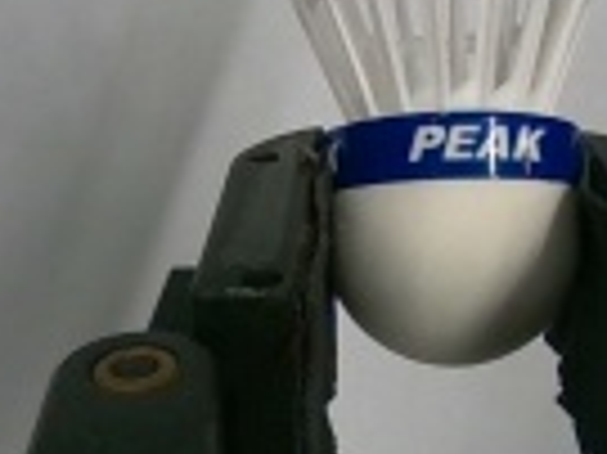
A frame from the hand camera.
(1) The spot at (74, 406) is how far from the shuttlecock located at (447, 96), in cm?
Solution: That's roughly 4.5 cm.
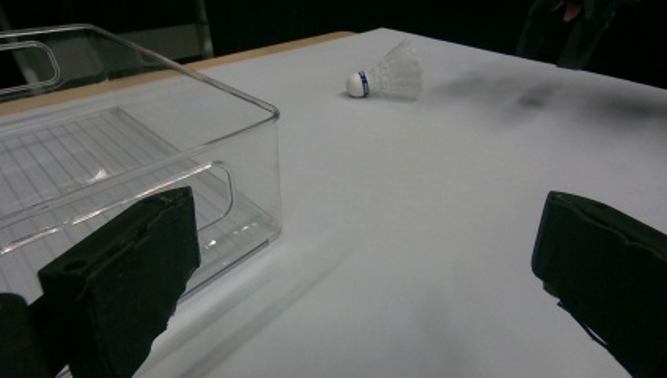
(2) The shuttlecock located at (386, 76) is how far from the spot at (582, 304), in cm?
Solution: That's roughly 34.9 cm.
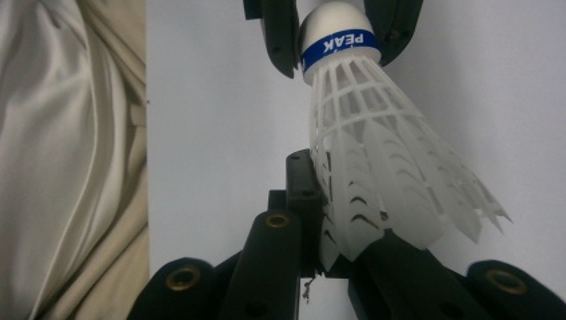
(3) The spot at (202, 160) is how far from the feather skirt located at (373, 174), in cm?
Solution: That's roughly 15.5 cm.
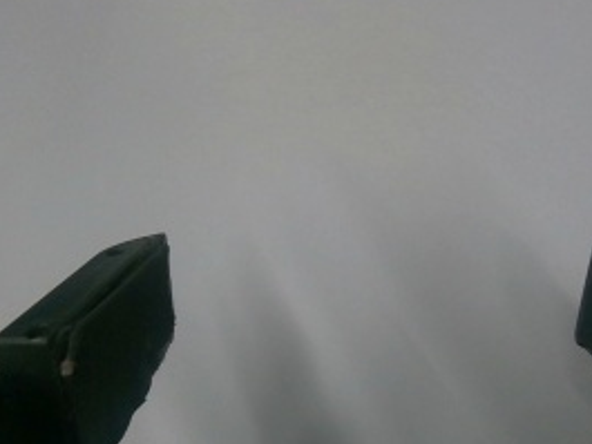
(4) The plain white sheet located at (356, 134) is how far from the spot at (208, 50), in cm?
Solution: That's roughly 9.3 cm.
